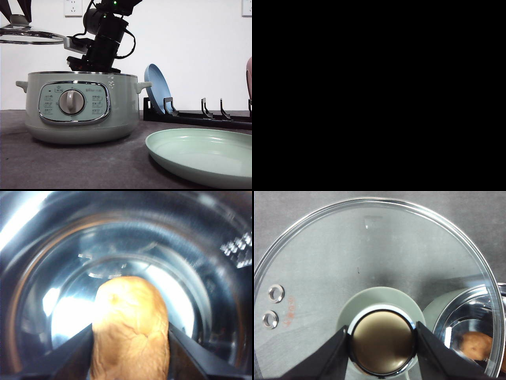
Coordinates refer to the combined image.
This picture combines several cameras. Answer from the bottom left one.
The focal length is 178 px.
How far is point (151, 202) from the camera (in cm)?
11.3
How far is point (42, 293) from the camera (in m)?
0.144
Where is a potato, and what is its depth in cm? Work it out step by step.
Location: (130, 328)
Edges: (92, 327), (168, 327)
Size in the image = 168 - 92 = 76 px
True size ≈ 4.4 cm
Depth = focal length * true size / size in the image = 178 * 4.4 / 76 = 10.3 cm
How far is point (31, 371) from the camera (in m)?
0.069
